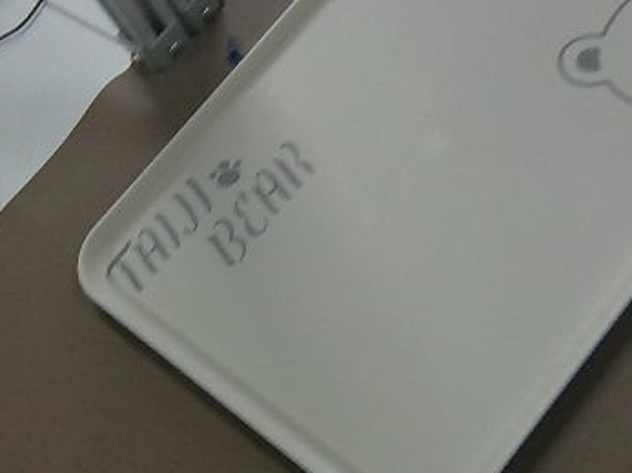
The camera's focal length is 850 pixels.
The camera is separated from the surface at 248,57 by 52.2 centimeters.
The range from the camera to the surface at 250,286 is 45.6 centimeters.
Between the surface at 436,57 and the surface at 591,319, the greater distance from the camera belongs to the surface at 436,57.
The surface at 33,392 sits 46.6 centimeters from the camera.
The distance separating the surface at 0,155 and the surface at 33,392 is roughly 30.7 centimeters.
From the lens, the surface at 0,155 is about 70.9 centimeters away.
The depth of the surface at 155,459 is 42.5 centimeters.
